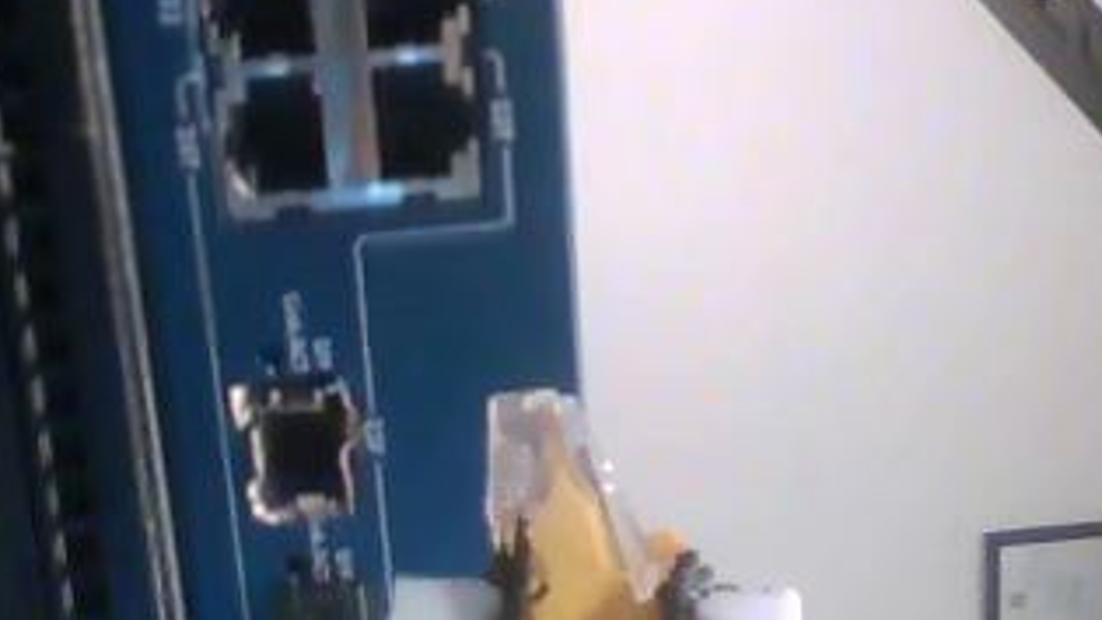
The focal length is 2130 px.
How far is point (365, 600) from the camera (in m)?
0.231
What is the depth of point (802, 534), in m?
3.149
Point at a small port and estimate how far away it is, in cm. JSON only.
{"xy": [299, 422], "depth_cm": 22.3}
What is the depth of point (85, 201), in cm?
20.1
